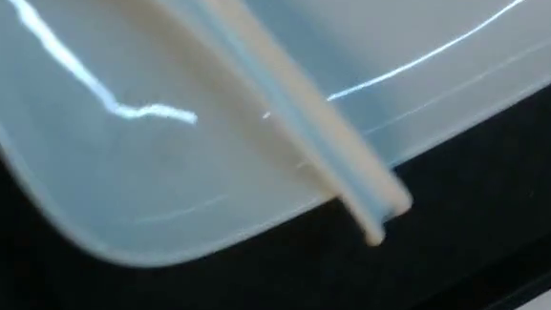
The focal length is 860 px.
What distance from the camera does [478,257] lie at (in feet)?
0.88

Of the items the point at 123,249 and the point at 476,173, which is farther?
the point at 476,173

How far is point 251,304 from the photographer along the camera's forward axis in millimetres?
240

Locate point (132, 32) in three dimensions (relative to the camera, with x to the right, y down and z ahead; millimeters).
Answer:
(-35, -30, 212)

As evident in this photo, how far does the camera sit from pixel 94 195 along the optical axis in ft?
0.69

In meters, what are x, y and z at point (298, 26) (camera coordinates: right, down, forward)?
(0.006, -0.034, 0.234)

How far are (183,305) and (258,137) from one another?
1.97 inches

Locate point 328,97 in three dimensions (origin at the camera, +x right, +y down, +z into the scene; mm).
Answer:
(14, -15, 237)

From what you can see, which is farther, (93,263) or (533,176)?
(533,176)

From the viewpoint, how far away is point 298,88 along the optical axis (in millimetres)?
229

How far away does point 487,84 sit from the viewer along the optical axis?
0.839 ft

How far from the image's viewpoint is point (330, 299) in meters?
0.25

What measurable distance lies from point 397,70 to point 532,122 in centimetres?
5.1

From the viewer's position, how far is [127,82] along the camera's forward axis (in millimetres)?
212

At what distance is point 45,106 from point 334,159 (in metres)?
0.08

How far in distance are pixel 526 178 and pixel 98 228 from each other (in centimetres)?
13.5

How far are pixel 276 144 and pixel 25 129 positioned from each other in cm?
6.5

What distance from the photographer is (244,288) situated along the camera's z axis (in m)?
0.24

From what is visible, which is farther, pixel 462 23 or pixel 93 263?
pixel 462 23

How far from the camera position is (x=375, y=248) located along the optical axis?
0.25m
